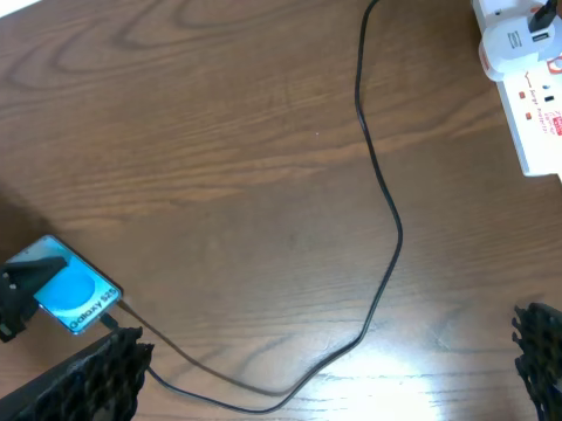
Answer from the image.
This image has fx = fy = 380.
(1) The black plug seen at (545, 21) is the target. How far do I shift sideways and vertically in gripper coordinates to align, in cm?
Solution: right by 20.5 cm and up by 8.4 cm
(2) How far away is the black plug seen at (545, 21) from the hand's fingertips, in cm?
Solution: 38.0 cm
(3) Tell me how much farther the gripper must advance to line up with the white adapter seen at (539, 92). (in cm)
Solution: 32.0 cm
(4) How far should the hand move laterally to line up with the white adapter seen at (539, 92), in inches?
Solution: right by 8.7 in
